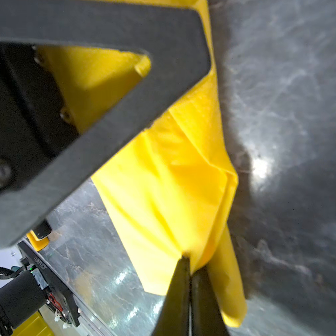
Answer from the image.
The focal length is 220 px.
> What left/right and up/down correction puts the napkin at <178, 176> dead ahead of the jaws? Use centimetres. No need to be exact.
left by 0 centimeters and up by 4 centimeters
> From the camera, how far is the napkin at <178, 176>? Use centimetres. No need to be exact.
8 centimeters
